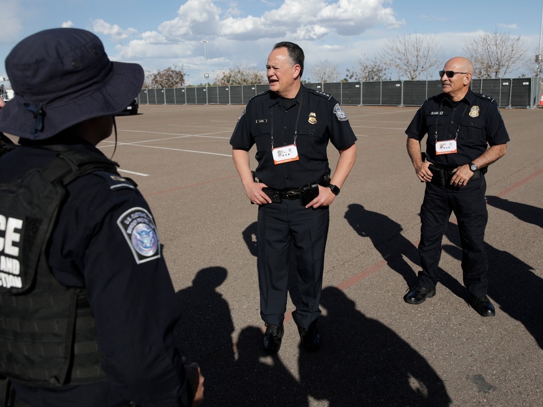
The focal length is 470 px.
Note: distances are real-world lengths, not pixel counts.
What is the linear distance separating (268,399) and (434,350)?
1.25 meters

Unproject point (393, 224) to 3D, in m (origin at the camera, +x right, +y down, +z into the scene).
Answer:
(1.57, 0.28, 6.04)

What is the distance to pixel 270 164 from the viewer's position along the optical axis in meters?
3.24

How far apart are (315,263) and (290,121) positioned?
101cm

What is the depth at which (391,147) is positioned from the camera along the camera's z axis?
1263 cm

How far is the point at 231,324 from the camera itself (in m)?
3.62

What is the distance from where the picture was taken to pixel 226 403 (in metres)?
2.77

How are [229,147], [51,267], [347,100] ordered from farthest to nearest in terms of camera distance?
[347,100] > [229,147] > [51,267]

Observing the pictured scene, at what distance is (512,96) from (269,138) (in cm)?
2905

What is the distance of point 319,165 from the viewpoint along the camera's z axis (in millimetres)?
3251

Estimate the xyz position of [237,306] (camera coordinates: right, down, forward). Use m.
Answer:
(-0.29, 0.86, 3.89)

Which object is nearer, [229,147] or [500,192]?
[500,192]

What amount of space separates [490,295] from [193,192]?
4996mm

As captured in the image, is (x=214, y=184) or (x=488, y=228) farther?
(x=214, y=184)

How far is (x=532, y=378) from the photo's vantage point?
294cm

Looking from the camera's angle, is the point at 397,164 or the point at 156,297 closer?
the point at 156,297

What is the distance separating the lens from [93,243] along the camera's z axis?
1173mm

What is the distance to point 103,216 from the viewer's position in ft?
3.82

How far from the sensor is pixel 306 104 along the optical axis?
3.21 meters

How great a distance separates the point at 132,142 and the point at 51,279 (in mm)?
14193

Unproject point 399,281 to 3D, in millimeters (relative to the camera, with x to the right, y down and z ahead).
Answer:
(1204, 730, 4382)

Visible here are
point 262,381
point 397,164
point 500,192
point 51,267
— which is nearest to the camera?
point 51,267

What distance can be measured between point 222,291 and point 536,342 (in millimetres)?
2473
